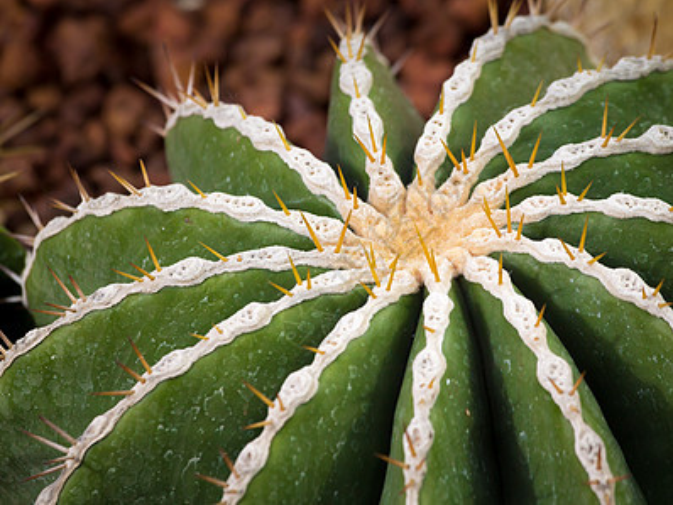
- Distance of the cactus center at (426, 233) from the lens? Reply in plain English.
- That's 0.458 metres.
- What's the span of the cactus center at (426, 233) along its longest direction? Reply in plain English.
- My estimate is 0.045 metres.
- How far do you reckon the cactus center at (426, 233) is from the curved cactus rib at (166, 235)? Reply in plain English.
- It's about 0.095 metres.
